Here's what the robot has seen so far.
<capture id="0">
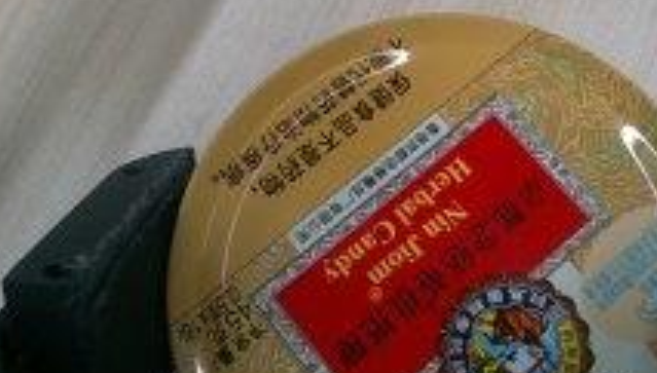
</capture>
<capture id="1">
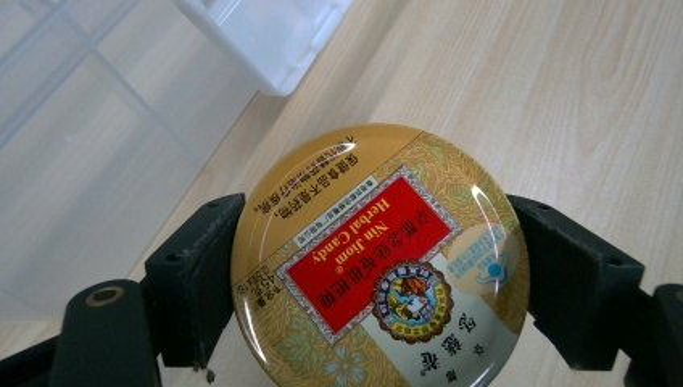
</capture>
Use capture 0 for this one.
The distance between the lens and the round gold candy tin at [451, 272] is 2.9 inches.
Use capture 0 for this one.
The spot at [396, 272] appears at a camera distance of 2.9 inches.
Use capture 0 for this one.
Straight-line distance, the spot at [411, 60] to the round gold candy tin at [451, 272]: 1.0 inches.
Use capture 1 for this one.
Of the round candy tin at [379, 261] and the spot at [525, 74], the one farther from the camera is the spot at [525, 74].
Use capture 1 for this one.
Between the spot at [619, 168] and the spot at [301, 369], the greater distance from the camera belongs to the spot at [619, 168].
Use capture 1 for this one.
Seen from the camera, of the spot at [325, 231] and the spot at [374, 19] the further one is the spot at [374, 19].
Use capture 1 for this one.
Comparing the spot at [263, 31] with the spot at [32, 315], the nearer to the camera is the spot at [263, 31].
